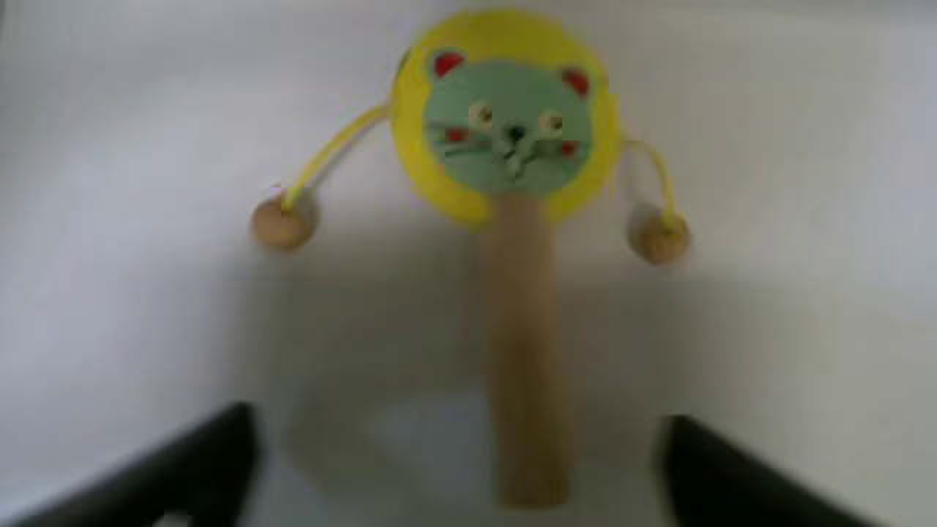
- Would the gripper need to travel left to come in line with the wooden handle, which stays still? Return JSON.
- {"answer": false}
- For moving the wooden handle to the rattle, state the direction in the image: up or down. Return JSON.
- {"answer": "up"}
